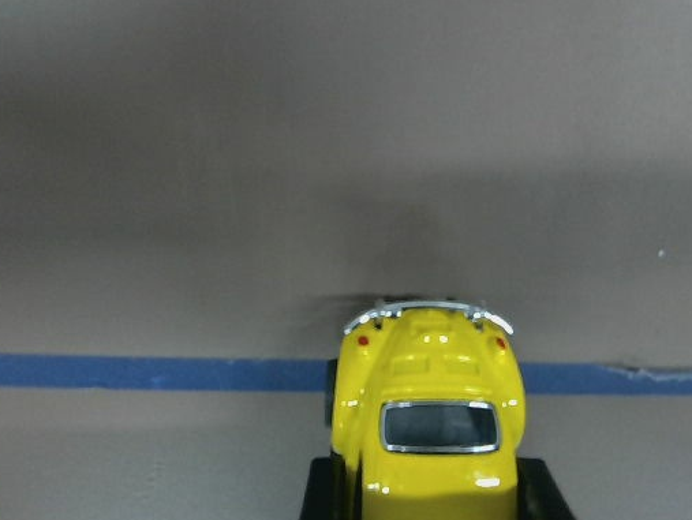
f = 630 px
Operator: What's the range from the camera to the surface at <27, 269>? I need it in cm. Reply in plain English.
Robot: That's 17.0 centimeters.
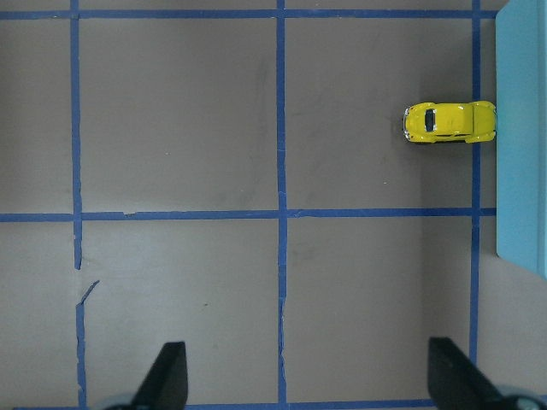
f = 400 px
Operator: What's the range from the camera to the surface at <528, 301>? I need it in cm. Reply in plain English.
Robot: That's 49.6 centimeters.
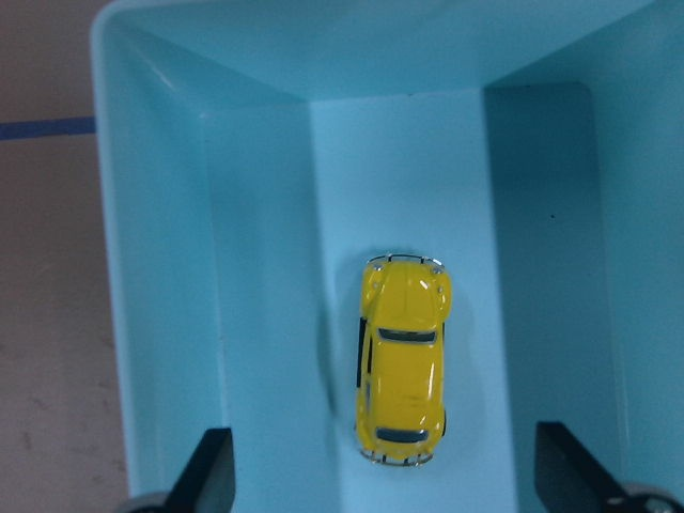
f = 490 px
Operator: What's the range from the camera to the surface at <494, 435>? I need it in cm. Reply in plain English.
Robot: That's 27.7 centimeters.
